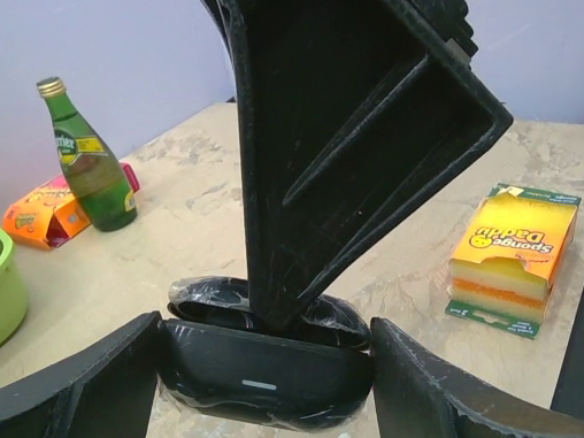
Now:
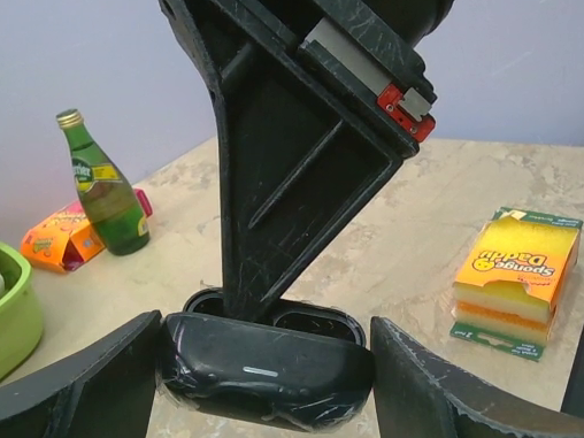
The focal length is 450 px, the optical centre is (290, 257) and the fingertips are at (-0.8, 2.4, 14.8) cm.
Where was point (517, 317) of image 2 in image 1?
[514, 295]
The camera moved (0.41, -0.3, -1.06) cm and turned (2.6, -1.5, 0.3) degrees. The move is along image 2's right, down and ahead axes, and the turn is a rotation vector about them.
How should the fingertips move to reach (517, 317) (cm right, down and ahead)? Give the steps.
Same point in image 1: (514, 295)
Lens distortion: small
Corrected for the turn = (514, 295) rotated by (-2.6, 1.5, -0.3) degrees = (530, 315)
Disparity in x = 530 - 517 = 13 px
Pixels from centre = 530 - 290 = 240 px
Depth = (focal length · move right - pixels from centre · move ahead) / disparity = (450 · 0.41 - 240 · (-1.06)) / 13 = (184.5 - (-254.4)) / 13 = 438.9 / 13 = 33.8 cm
Right of the camera ≈ 17.3 cm
Down from the camera ≈ 4.5 cm
From the fingertips = (right, down, depth) - fingertips = (17.3, 4.5, 33.8) - (-0.8, 2.4, 14.8) = (18.1, 2.1, 19.0) cm
Would the fingertips close on that exact spot? no
